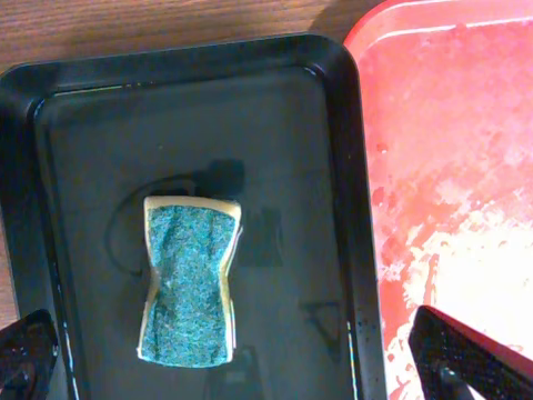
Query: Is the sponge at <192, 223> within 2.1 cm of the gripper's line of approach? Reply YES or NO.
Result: NO
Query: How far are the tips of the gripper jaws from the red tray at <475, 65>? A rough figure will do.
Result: 24 cm in a straight line.
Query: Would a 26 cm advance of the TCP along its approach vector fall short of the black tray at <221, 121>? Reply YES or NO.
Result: NO
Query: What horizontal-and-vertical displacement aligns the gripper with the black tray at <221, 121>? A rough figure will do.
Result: 1 cm to the left and 2 cm up in the gripper frame.
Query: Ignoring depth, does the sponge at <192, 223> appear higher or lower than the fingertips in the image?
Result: In the image, the sponge at <192, 223> appears higher than the fingertips.
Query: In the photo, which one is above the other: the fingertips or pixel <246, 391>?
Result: The fingertips appear above pixel <246, 391> in the photo.
